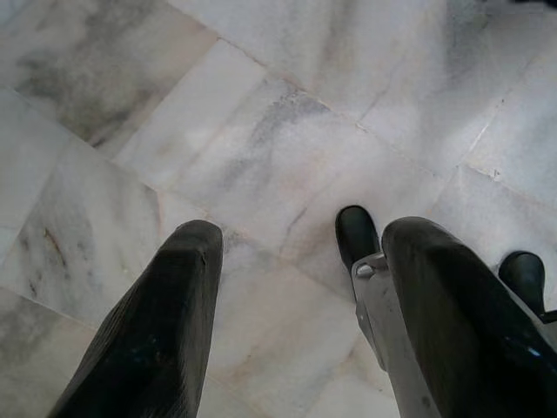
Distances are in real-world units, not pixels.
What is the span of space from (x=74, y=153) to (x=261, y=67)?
0.410 meters

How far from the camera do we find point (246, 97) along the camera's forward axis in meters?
0.672

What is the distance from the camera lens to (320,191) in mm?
660

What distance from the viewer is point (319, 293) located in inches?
26.06

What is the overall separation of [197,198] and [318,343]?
35.8cm

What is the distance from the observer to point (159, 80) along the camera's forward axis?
68.9 centimetres

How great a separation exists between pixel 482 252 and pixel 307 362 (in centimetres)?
37.8

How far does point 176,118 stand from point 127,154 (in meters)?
0.120

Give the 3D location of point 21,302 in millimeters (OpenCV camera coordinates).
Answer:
(-532, 195, 728)

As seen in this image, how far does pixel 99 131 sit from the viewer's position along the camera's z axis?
70.3 cm

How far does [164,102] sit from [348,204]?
1.321ft

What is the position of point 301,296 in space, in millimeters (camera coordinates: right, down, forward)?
(40, 166, 666)

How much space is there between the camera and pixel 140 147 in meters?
0.694

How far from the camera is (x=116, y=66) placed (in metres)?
0.698

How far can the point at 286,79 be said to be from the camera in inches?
26.16

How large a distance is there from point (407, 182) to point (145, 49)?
0.562 m

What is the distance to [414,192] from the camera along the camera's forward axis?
643 millimetres

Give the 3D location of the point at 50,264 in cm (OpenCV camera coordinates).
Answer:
(-46.8, 11.5, 72.0)
